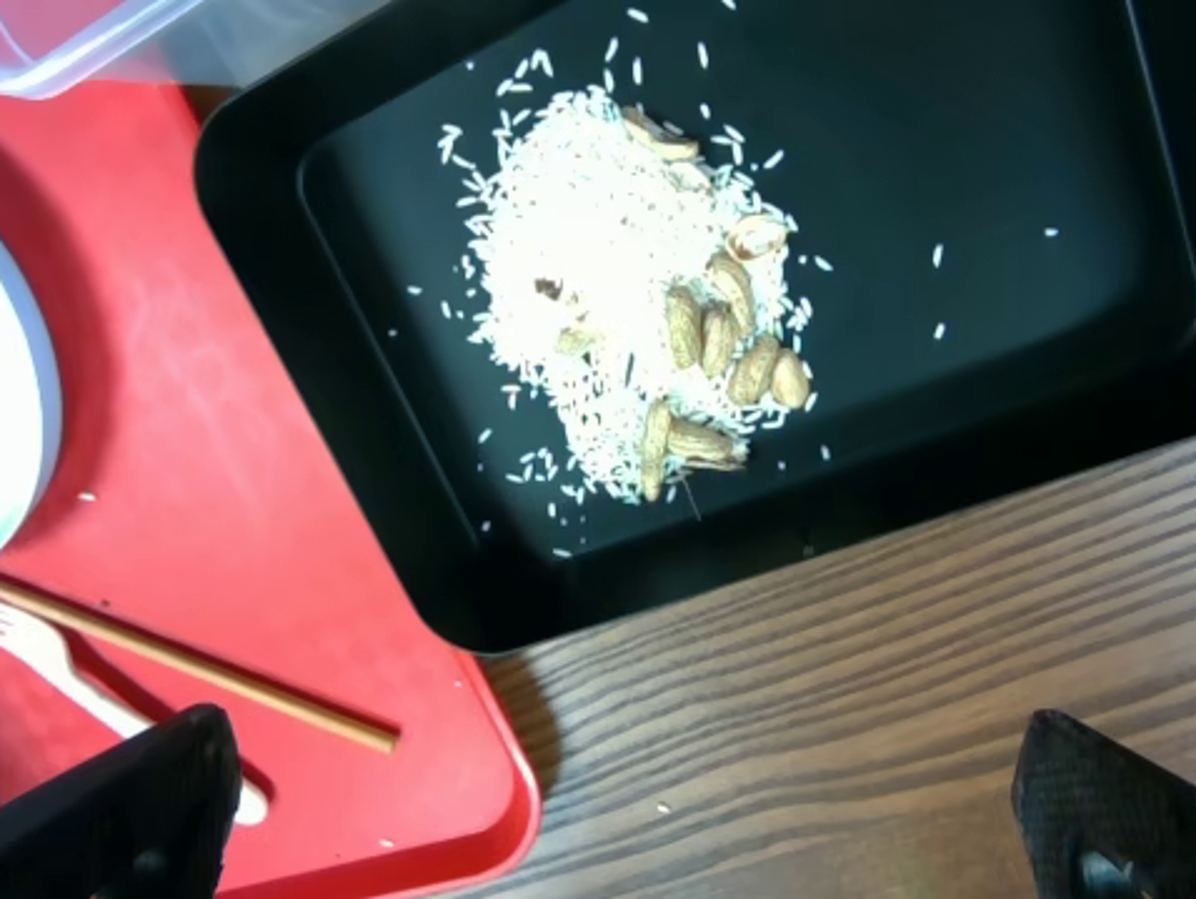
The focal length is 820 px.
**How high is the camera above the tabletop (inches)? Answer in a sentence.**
The camera is at 11 inches.

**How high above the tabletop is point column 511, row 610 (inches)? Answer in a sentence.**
It's 1 inch up.

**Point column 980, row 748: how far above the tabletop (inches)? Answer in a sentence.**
Its height is 0 inches.

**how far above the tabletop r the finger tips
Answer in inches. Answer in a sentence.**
The drop is 7 inches.

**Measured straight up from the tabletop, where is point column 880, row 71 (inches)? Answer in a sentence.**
Its height is 0 inches.

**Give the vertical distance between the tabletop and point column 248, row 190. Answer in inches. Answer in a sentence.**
It's 1 inch up.

